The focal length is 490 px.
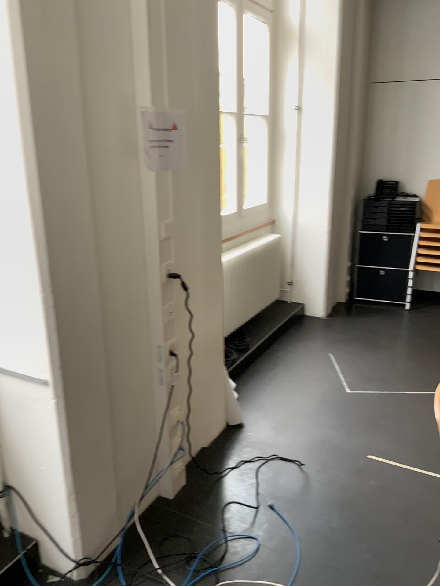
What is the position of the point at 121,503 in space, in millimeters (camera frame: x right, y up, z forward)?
(-416, -927, 2092)

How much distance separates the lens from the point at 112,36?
1692mm

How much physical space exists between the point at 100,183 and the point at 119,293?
16.8 inches

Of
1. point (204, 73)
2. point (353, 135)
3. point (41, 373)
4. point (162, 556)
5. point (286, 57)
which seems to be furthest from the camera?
point (353, 135)

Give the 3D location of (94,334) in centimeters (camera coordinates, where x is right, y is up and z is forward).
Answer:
(-46, -17, 180)

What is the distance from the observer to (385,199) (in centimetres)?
494

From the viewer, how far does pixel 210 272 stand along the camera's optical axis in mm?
2543

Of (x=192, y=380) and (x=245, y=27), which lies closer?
(x=192, y=380)

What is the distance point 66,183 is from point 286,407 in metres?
2.07

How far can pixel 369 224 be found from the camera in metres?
4.95

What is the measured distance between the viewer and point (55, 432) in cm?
169

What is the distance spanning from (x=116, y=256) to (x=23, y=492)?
0.97m

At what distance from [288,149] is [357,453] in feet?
8.91

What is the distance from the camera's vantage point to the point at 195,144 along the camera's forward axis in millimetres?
2262

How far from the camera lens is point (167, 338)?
2264mm

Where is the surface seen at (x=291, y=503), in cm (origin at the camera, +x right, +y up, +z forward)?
(33, -100, 226)

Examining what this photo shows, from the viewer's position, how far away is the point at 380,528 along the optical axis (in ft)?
6.93

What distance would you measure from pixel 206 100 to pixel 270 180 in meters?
2.25

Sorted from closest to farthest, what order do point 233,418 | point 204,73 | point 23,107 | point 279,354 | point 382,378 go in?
point 23,107 < point 204,73 < point 233,418 < point 382,378 < point 279,354

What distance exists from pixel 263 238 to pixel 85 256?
2658mm

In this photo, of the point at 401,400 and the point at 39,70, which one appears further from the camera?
the point at 401,400

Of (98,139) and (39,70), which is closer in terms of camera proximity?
(39,70)

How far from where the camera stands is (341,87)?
4246 mm
